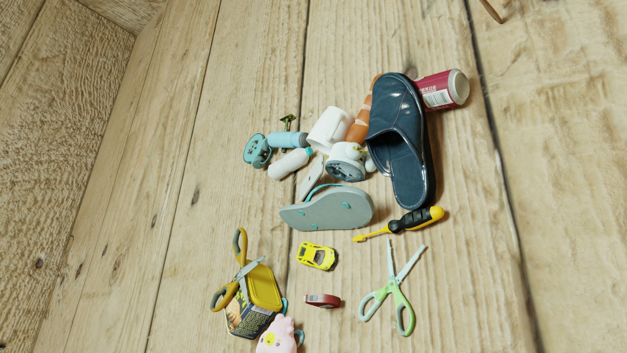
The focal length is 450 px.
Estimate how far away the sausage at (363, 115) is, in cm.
93.9
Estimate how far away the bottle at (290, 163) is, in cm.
108.2
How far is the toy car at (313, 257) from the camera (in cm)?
90.1
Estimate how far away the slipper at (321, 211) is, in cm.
89.5
